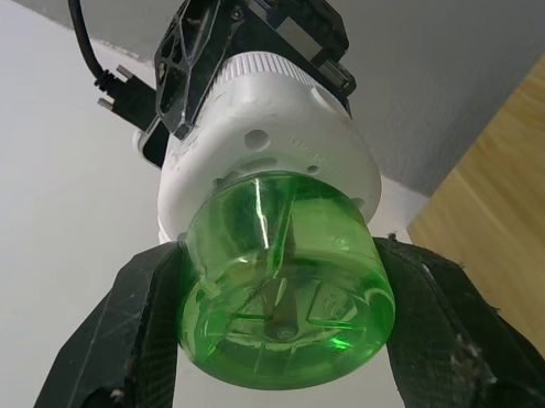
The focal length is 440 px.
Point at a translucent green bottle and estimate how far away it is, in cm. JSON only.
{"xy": [289, 306], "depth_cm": 8.3}
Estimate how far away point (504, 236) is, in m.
0.417
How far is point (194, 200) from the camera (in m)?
0.109
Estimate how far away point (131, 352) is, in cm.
6.2
